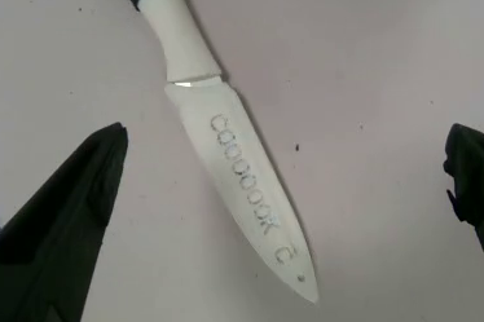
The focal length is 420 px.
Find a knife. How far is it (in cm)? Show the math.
Location: (218, 126)
Edges: (182, 118), (233, 91)
Size in the image = √((233 - 182)² + (118 - 91)²) = 58 px
Real size ≈ 2.5 cm
Distance = focal length × real size / size in the image = 420 × 2.5 / 58 = 18.1 cm
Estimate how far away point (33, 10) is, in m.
0.18
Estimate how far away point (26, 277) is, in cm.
6.9
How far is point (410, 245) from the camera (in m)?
0.17
